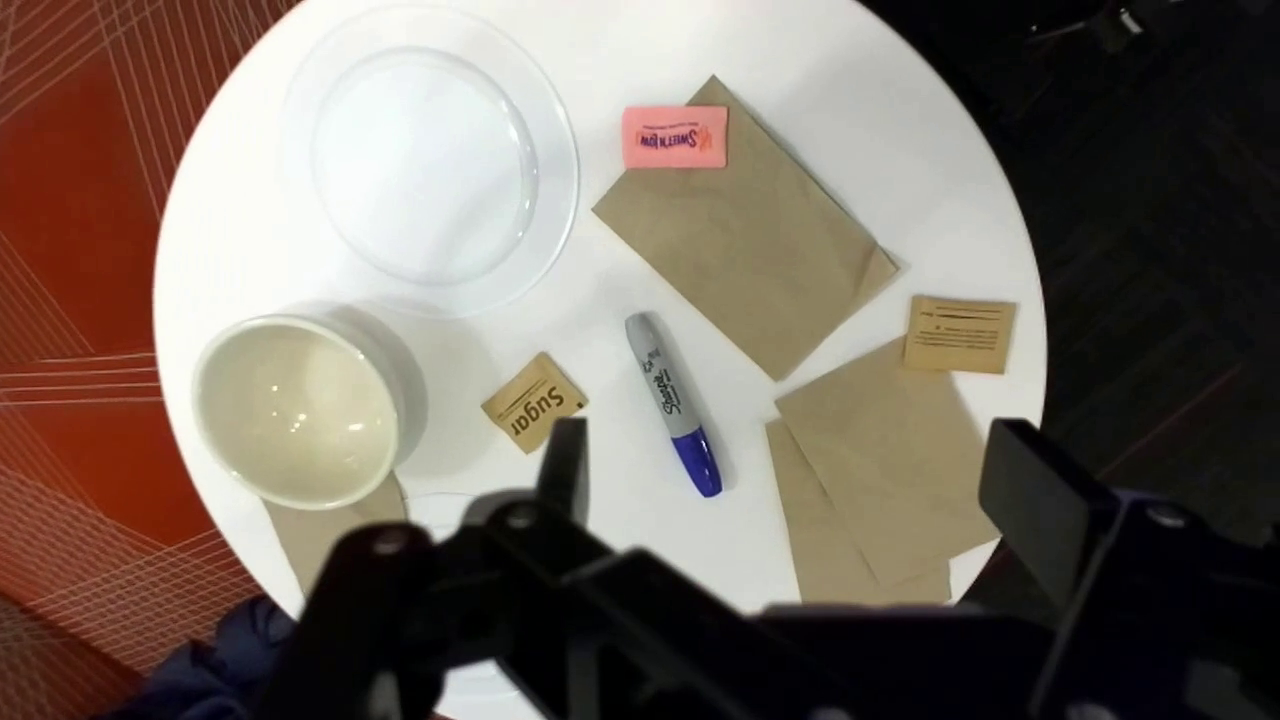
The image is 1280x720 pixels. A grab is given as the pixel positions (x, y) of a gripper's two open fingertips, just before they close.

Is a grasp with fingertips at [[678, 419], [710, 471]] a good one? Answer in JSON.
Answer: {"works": false, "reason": "too_narrow"}

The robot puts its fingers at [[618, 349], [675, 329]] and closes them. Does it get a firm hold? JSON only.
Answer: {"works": false, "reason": "off_balance"}

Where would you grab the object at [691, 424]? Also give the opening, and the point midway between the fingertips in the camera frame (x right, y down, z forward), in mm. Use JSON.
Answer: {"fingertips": [[648, 416], [704, 394]], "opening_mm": 42, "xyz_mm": [20, 30, 494]}

